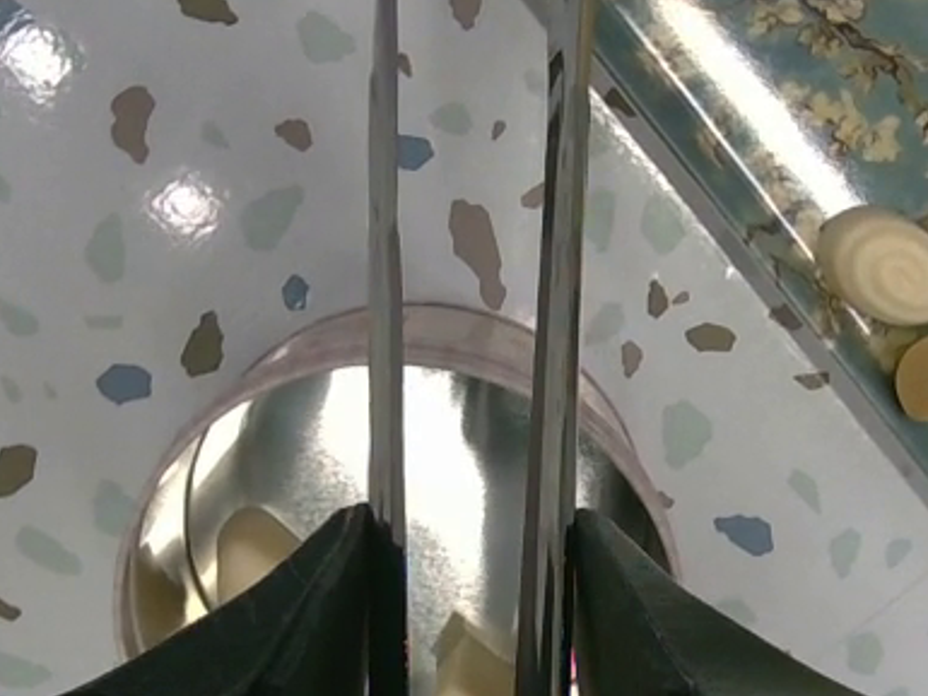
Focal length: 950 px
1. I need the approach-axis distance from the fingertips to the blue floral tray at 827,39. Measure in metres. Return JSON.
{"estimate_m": 0.144}
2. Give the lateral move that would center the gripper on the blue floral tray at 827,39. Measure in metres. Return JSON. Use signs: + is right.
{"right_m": 0.089}
